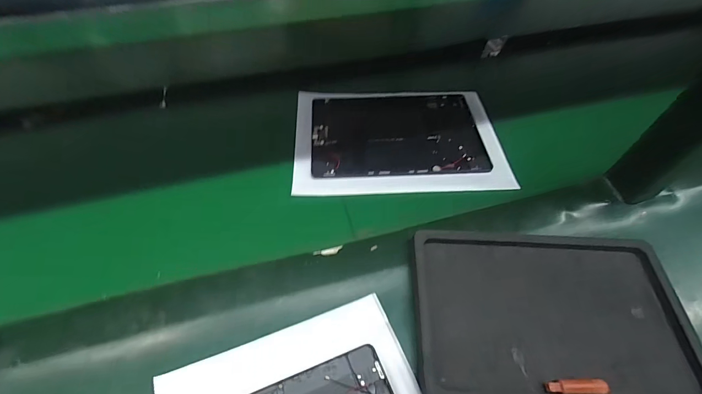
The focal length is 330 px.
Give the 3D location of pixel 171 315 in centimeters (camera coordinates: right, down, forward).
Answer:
(-17.0, 11.1, 31.4)

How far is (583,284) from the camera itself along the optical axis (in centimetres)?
34.2

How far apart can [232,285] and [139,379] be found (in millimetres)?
103

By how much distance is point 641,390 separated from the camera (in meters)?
0.28

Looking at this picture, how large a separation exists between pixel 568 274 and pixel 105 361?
1.465 ft

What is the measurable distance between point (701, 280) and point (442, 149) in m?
0.30

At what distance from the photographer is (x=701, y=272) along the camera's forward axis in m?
0.35

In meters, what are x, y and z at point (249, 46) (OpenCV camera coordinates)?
(-0.266, -0.397, 0.878)

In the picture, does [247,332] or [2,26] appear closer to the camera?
[247,332]

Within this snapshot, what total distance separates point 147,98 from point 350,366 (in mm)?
475

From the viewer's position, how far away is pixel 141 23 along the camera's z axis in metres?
0.74

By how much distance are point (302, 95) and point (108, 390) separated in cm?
42.0

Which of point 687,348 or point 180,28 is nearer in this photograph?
point 687,348

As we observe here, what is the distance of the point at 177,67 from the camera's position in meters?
0.85

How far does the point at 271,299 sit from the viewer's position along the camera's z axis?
0.33 meters

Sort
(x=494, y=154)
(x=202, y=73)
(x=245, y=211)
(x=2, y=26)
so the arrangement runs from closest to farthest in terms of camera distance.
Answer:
(x=494, y=154) → (x=245, y=211) → (x=2, y=26) → (x=202, y=73)

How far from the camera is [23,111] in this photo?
0.49 meters

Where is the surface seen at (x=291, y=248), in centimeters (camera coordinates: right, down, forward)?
(-9.0, 7.8, 50.7)

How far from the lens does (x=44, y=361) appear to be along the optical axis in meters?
0.29

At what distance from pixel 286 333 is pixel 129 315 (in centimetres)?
14.9

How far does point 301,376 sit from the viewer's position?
0.935 feet

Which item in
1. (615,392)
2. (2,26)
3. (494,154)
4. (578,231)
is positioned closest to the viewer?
(615,392)

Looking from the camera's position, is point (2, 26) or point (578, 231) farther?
point (2, 26)
